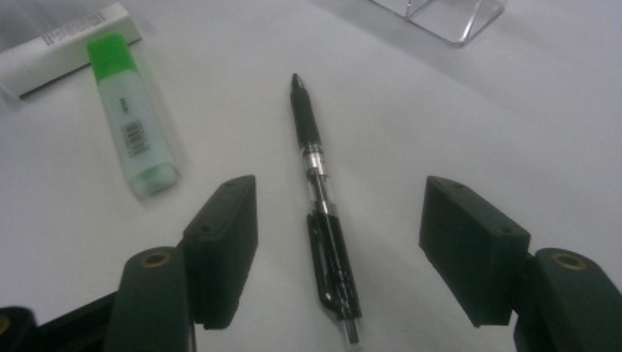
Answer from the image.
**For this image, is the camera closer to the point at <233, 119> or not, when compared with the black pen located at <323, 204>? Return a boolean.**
false

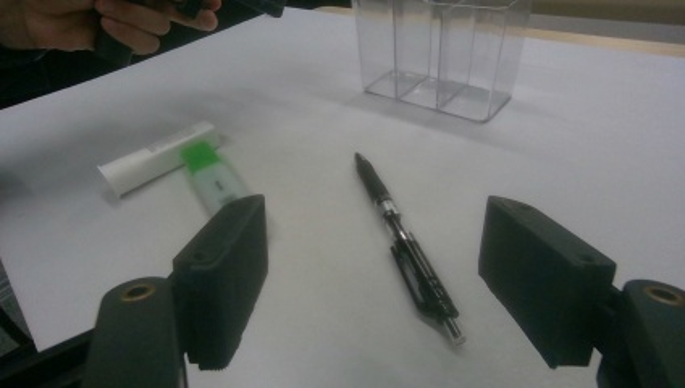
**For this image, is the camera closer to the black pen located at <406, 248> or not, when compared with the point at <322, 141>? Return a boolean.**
true

